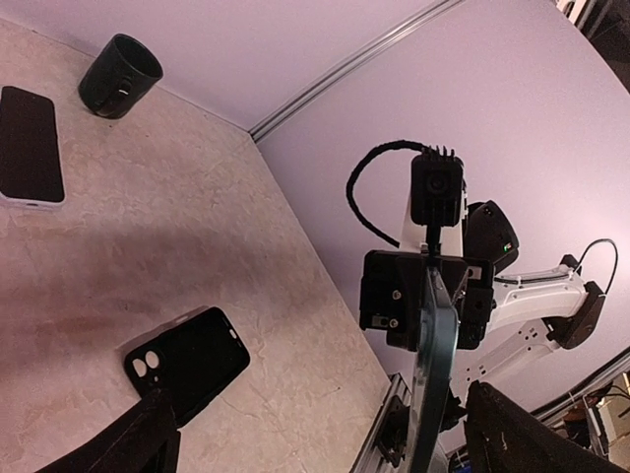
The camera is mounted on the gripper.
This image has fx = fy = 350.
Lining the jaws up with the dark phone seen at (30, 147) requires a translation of 26.5 centimetres left and 5.7 centimetres up.
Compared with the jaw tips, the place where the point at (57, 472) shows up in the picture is lower.
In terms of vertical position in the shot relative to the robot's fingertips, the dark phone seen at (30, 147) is further up.
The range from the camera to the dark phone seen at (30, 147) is 23.8 centimetres.
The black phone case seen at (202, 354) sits 26.2 centimetres from the gripper's fingertips.
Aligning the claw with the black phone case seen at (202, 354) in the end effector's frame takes 11.3 centimetres left and 15.8 centimetres down.
